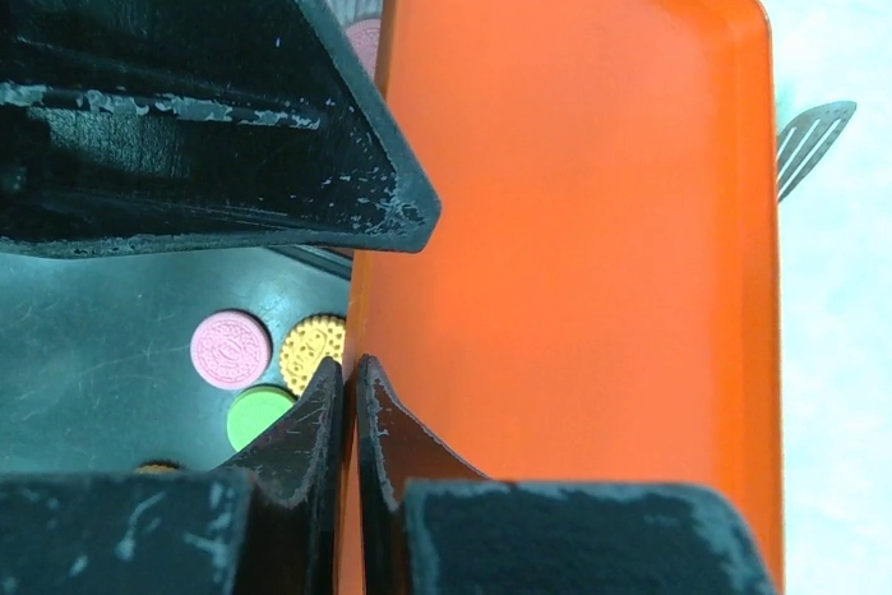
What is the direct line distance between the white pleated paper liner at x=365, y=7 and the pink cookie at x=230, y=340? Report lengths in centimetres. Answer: 18.8
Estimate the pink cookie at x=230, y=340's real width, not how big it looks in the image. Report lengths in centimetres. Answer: 4.6
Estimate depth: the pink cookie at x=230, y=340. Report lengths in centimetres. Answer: 30.7
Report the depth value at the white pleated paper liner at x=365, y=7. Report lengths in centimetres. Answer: 27.4
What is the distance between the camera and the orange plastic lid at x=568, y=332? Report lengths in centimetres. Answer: 19.6
